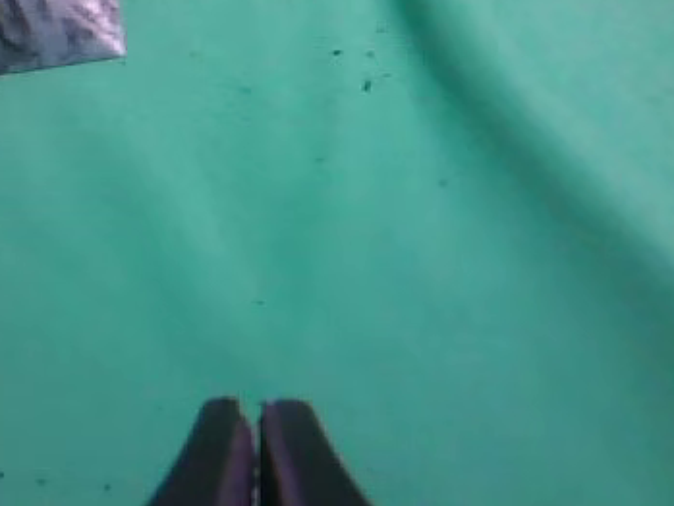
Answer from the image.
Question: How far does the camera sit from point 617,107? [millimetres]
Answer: Roughly 309 millimetres.

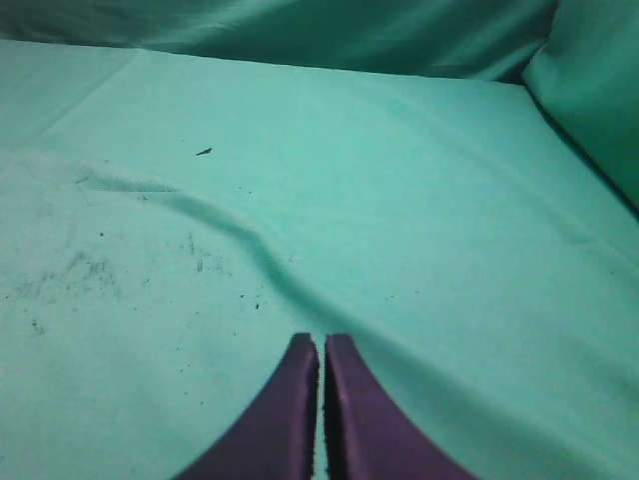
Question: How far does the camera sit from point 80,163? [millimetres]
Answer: Roughly 451 millimetres.

